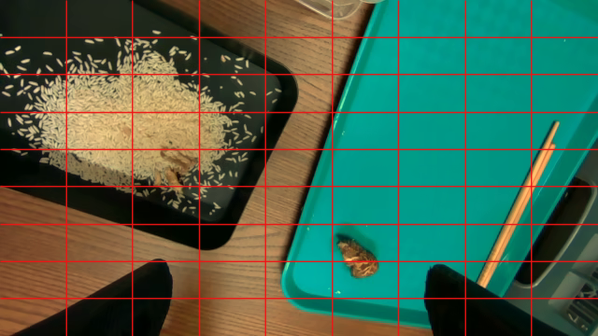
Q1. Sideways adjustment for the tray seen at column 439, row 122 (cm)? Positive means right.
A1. 14.9

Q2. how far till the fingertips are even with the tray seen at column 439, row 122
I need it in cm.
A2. 24.2

